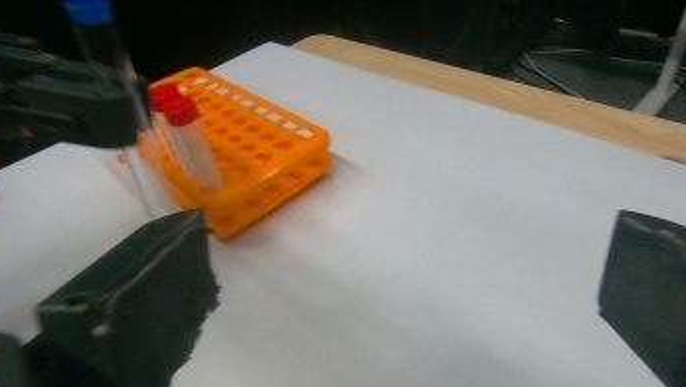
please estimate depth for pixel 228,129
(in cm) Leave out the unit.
39
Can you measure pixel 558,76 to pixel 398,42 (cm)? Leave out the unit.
66
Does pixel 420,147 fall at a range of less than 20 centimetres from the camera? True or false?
False.
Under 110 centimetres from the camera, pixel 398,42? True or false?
False.
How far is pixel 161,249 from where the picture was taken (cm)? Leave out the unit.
7
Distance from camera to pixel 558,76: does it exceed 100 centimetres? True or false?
True.
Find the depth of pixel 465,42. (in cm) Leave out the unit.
155
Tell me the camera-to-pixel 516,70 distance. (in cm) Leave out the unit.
177
